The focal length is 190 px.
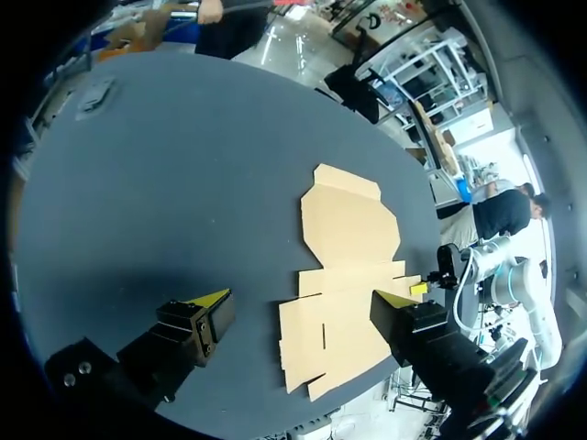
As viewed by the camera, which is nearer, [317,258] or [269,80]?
[317,258]

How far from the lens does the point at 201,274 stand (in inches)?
7.66

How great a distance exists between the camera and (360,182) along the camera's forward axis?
394 mm

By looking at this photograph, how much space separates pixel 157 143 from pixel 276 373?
1.154ft

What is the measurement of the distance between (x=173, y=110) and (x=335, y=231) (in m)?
0.332

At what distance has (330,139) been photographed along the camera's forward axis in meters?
0.377

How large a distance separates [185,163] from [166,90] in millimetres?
164

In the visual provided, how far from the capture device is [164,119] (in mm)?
197

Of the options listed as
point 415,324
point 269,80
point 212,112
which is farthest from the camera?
point 269,80

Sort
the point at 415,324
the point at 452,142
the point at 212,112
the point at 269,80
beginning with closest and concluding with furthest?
the point at 415,324
the point at 212,112
the point at 269,80
the point at 452,142

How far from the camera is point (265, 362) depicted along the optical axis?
20.4 cm

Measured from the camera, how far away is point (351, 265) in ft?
1.061

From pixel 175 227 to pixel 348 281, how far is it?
272mm

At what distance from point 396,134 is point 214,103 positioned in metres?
3.181

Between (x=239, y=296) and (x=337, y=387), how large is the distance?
24.4 centimetres

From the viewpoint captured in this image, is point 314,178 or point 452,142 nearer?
point 314,178

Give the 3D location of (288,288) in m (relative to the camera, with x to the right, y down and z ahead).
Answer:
(-0.018, 0.083, 0.250)

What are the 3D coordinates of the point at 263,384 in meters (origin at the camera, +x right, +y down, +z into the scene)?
(-0.051, 0.213, 0.192)

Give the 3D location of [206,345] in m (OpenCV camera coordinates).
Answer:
(-0.042, 0.053, 0.067)

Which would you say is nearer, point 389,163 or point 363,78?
point 389,163

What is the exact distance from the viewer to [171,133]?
20.2 centimetres

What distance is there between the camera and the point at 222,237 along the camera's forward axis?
21.9 centimetres

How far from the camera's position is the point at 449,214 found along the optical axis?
1610 mm
